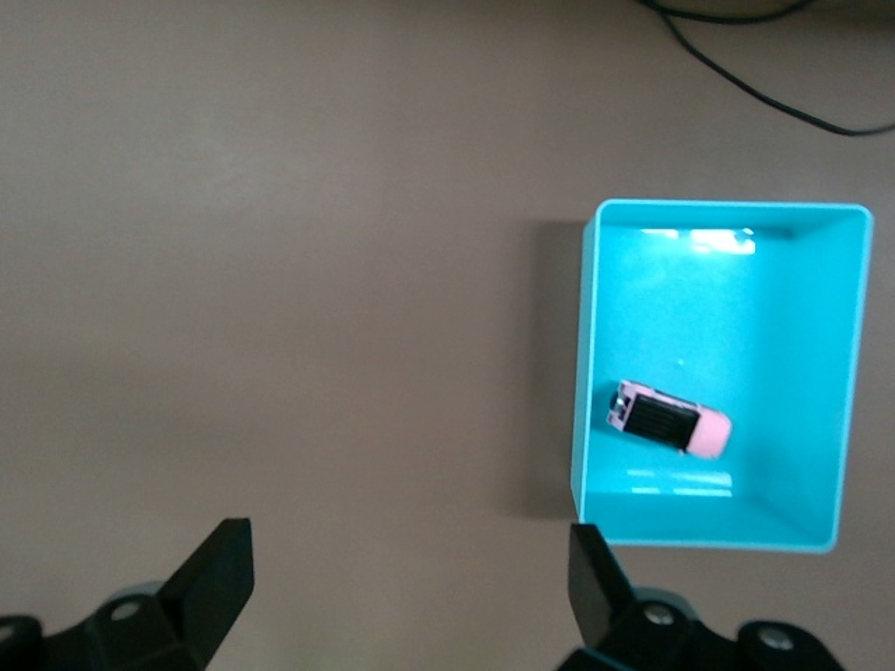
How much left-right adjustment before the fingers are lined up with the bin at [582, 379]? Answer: 14.8 centimetres to the right
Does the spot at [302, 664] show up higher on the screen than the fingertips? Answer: no
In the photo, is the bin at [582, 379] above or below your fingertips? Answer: above
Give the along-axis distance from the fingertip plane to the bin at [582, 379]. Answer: 38.3 centimetres
